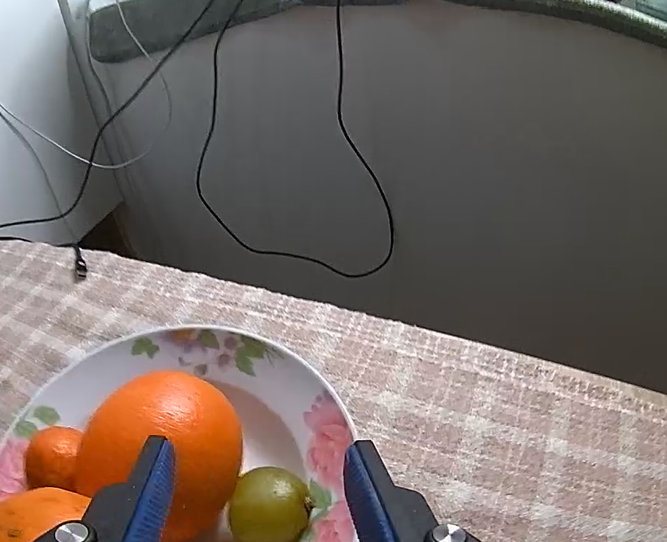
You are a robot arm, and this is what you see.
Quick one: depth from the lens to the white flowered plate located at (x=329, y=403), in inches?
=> 7.3 in.
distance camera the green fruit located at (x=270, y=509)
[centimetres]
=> 14.6 cm.
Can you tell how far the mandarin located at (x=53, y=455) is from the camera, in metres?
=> 0.148 m.
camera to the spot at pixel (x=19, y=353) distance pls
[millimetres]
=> 255 mm.
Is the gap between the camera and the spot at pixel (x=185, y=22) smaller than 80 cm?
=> Yes.
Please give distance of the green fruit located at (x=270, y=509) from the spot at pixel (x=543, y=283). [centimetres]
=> 46.4 cm.
